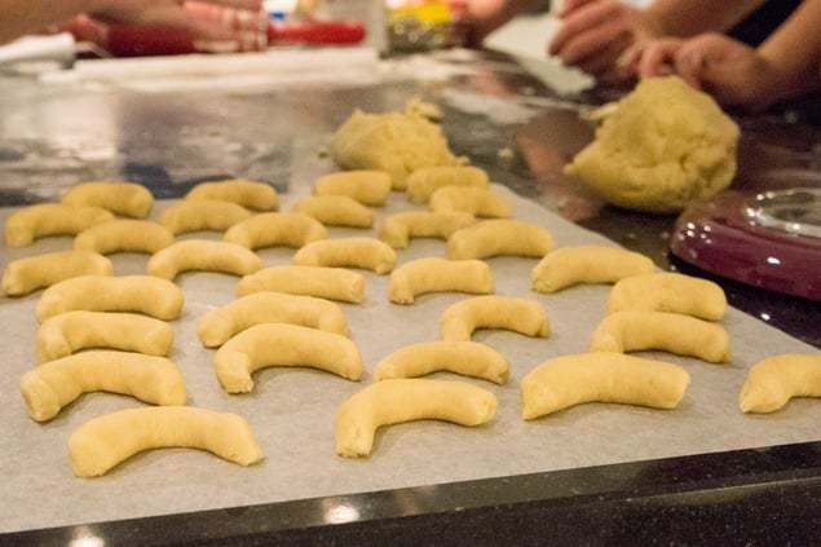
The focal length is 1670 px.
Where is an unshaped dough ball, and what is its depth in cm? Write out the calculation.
Pixel: (660, 149)
Edge pixels: (566, 173), (737, 127)
Size in pixels = √((737 − 566)² + (173 − 127)²) = 177 px
Physical size ≈ 10.2 cm
Depth = focal length × physical size ÷ size in pixels = 1670 × 10.2 ÷ 177 = 96.2 cm
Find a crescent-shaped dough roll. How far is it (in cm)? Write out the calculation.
Pixel: (159, 435)
Edge pixels: (69, 442), (252, 432)
Size in pixels = √((252 − 69)² + (442 − 432)²) = 183 px
Physical size ≈ 7.2 cm
Depth = focal length × physical size ÷ size in pixels = 1670 × 7.2 ÷ 183 = 65.7 cm
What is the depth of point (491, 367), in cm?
71.8
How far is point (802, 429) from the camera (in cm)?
68.3
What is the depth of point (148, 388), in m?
0.693
